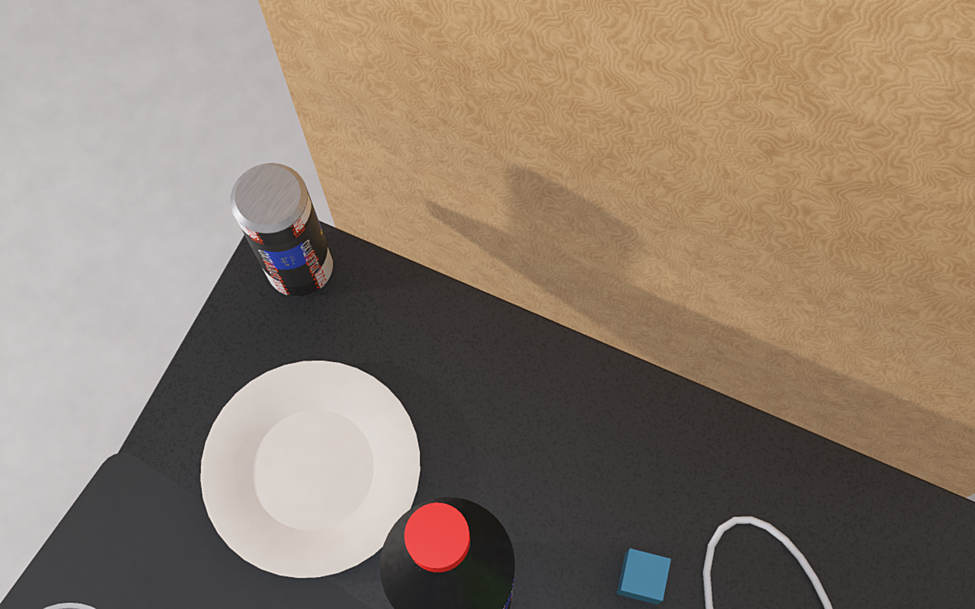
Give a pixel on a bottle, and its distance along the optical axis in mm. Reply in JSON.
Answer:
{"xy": [448, 558], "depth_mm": 514}

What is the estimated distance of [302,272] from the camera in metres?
0.83

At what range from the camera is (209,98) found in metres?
1.74

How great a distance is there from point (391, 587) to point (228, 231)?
44.73 inches

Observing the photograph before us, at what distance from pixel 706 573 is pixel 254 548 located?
0.32m

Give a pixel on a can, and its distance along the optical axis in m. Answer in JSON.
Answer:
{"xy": [282, 228], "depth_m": 0.757}

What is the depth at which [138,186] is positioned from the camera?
5.545 ft

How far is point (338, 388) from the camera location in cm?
84.1

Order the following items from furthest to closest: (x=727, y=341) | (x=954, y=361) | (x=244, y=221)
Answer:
(x=727, y=341) → (x=954, y=361) → (x=244, y=221)

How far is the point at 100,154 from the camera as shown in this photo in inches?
67.27

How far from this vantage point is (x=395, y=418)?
0.83m

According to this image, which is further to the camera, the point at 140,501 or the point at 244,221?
the point at 140,501

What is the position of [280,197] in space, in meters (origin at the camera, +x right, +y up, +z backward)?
(-0.141, 0.073, -0.761)

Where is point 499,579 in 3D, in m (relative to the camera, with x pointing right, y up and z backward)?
(0.006, -0.150, -0.606)

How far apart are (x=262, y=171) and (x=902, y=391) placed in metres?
0.53

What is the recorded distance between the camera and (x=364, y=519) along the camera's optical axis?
81.0 cm

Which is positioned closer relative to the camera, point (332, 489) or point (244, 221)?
point (244, 221)

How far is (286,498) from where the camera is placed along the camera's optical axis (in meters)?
0.82

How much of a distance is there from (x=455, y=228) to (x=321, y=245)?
20.1 centimetres
